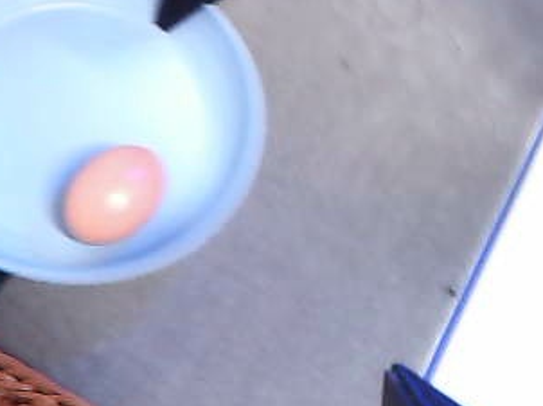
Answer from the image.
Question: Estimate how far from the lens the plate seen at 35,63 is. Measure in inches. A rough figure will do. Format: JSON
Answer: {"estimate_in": 18}

